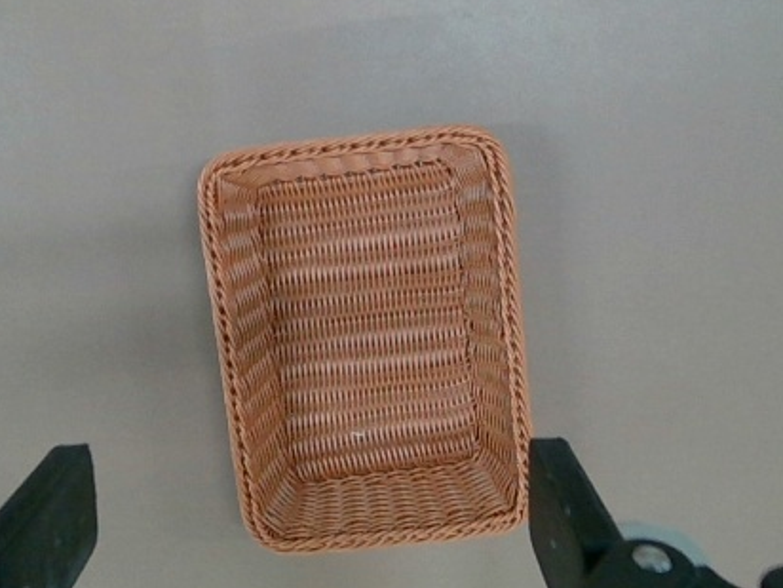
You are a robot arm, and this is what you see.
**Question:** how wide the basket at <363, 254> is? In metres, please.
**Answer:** About 0.242 metres.

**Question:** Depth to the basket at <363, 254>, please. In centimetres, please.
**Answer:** About 63.8 centimetres.

